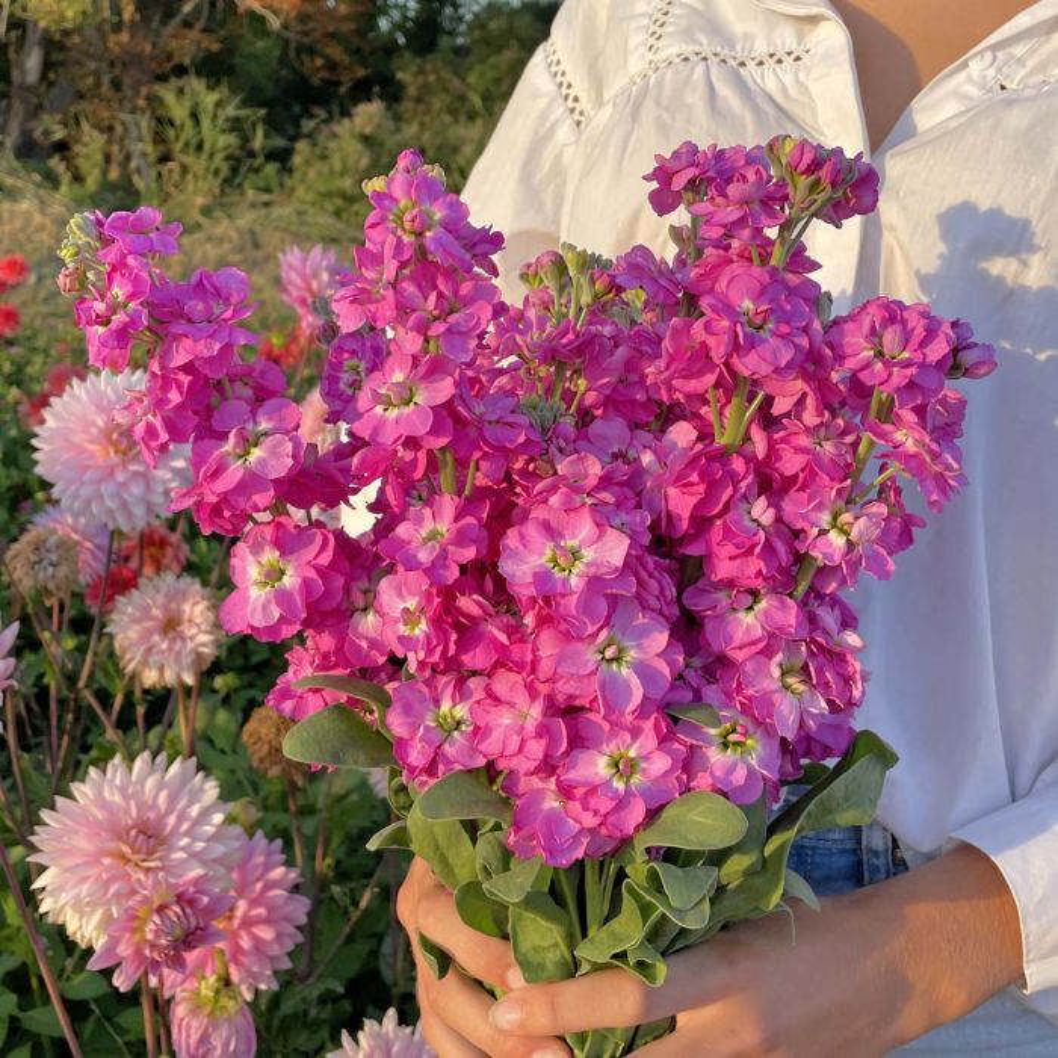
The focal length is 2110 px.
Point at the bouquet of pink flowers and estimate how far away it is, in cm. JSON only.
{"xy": [567, 538], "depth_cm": 74.6}
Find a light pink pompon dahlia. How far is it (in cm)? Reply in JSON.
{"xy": [130, 841], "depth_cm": 110.1}
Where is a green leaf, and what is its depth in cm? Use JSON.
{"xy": [809, 816], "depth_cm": 85.1}
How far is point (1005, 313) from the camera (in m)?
1.012
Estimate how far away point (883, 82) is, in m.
1.110
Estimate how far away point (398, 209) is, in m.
0.757
